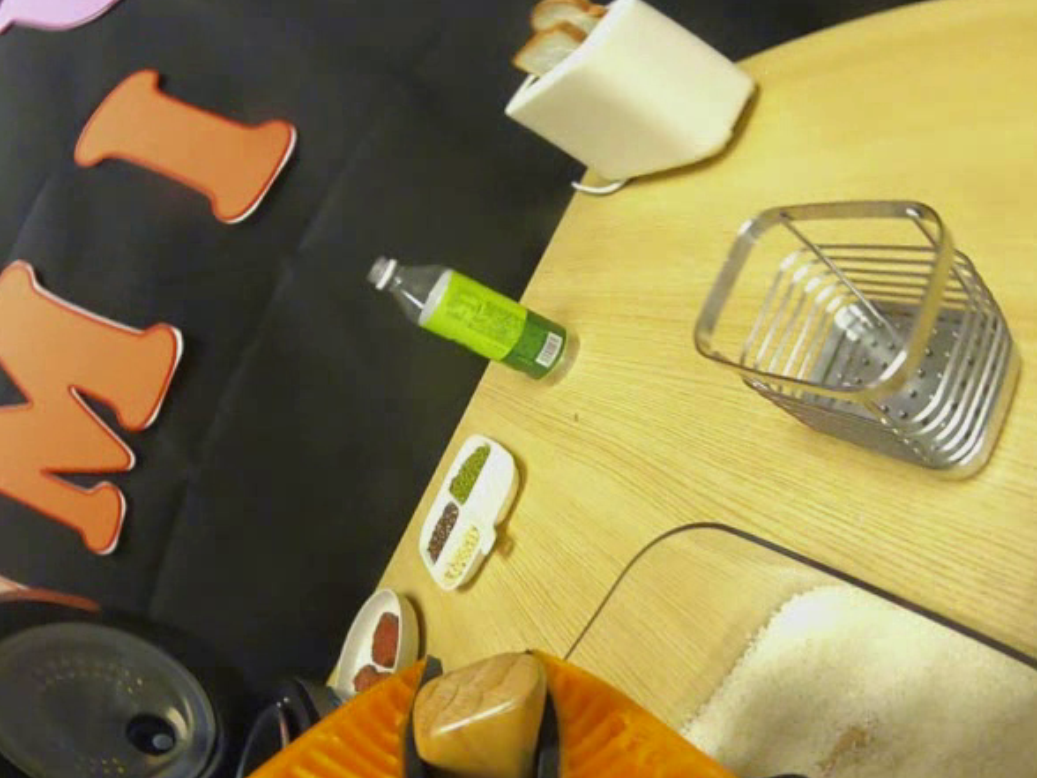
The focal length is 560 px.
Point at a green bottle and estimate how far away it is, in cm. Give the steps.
Location: (480, 318)
Opposite edges: (372, 266), (563, 362)
Size in the image = sqrt((563 - 372)^2 + (362 - 266)^2) = 214 px
True size: about 20.0 cm
Depth = focal length * true size / size in the image = 560 * 20.0 / 214 = 52.3 cm
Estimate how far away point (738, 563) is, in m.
0.260
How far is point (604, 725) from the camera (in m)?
0.098
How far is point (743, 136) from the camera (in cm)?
39.9
